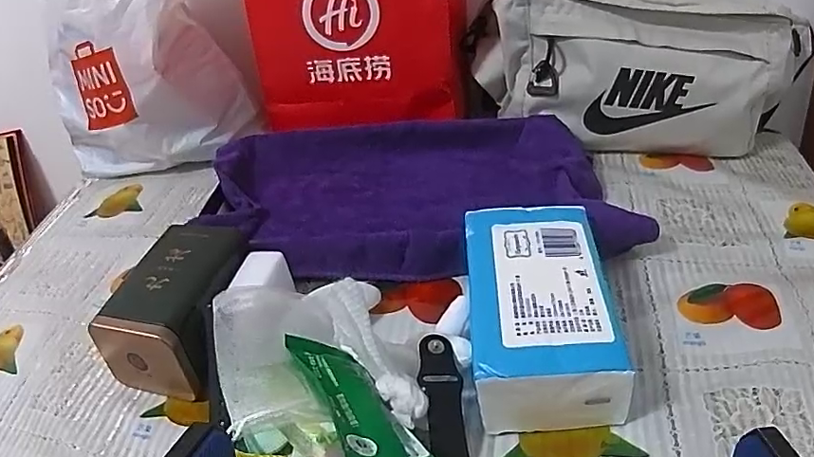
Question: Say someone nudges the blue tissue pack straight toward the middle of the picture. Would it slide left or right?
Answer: Left

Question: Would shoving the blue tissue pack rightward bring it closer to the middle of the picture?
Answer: No

